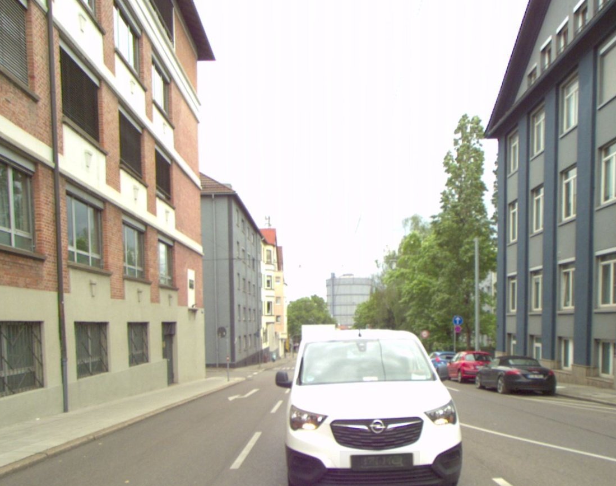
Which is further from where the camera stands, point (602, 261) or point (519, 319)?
point (519, 319)

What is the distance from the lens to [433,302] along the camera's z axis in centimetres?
4745

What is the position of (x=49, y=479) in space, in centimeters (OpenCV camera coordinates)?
(-373, 336, 683)

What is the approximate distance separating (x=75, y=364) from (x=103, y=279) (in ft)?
10.3

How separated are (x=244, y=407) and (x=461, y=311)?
91.8 ft

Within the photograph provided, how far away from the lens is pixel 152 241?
20.7m

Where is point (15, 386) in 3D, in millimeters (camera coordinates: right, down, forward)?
(-6339, 3098, 10739)

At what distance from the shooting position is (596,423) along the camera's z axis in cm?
1060

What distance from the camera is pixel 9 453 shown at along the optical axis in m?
8.08

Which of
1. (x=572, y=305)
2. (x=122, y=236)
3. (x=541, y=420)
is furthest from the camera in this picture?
(x=572, y=305)

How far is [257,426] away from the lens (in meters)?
10.8

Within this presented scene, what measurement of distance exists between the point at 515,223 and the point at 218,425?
2262 cm

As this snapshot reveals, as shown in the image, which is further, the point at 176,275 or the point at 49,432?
the point at 176,275

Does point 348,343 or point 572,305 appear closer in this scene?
point 348,343

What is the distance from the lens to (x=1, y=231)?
12.0 m

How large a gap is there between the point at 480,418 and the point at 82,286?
11.0m

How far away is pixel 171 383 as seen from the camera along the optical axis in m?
22.5

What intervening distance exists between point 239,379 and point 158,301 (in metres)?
10.0

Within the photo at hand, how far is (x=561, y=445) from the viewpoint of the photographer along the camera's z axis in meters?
7.97

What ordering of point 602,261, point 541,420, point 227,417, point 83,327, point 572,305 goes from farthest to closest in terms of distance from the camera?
point 572,305
point 602,261
point 83,327
point 227,417
point 541,420

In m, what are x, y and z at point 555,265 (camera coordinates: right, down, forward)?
(10.79, 1.07, 22.42)

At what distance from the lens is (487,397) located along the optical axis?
1629 centimetres

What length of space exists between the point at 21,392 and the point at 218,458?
19.4 feet
